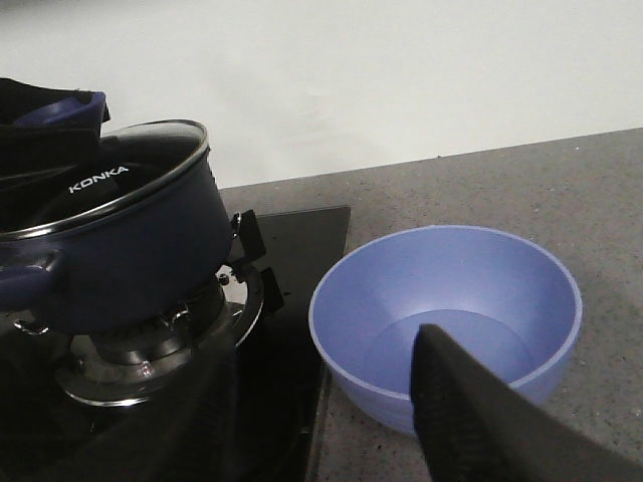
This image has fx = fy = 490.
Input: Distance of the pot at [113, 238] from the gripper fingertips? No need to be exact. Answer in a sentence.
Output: The Euclidean distance from the gripper fingertips to the pot at [113, 238] is 0.23 metres.
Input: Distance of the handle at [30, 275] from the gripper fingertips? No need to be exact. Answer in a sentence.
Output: The Euclidean distance from the gripper fingertips to the handle at [30, 275] is 0.23 metres.
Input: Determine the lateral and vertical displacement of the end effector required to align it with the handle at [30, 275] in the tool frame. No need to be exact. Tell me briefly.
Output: Go 0.16 metres to the left and 0.05 metres down.
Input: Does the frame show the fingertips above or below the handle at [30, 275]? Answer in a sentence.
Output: In the frame, the fingertips are below the handle at [30, 275].
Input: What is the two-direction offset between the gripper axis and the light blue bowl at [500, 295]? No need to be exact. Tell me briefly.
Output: Go 0.12 metres to the right and 0.09 metres down.
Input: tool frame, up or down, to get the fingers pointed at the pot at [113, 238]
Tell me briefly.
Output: You'd move down.
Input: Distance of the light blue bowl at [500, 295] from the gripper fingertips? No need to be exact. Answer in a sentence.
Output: The Euclidean distance from the gripper fingertips to the light blue bowl at [500, 295] is 0.25 metres.
